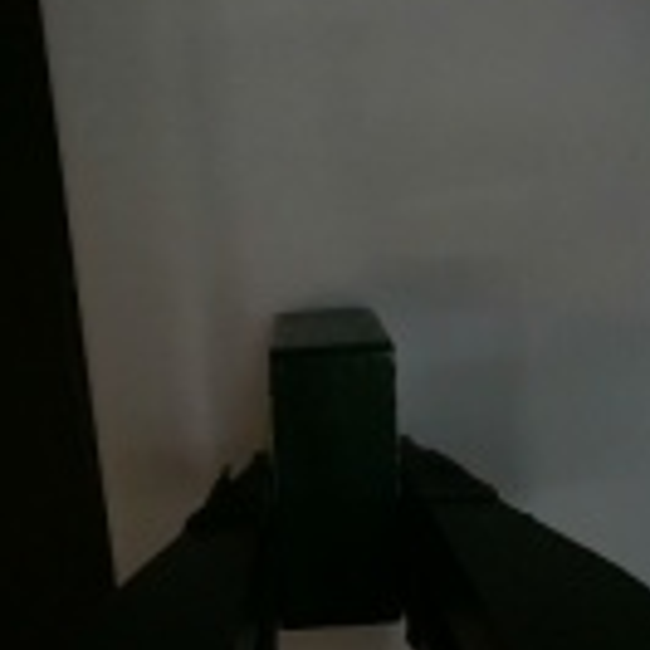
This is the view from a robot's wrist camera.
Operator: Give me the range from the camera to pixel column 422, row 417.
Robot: 15.3 cm
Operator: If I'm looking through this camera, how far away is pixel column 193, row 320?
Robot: 15.5 cm
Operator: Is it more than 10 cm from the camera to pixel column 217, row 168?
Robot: yes
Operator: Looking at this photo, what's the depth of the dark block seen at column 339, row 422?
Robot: 12.0 cm
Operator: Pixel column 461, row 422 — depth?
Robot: 15.3 cm
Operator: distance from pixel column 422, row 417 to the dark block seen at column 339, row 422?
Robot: 3.7 cm
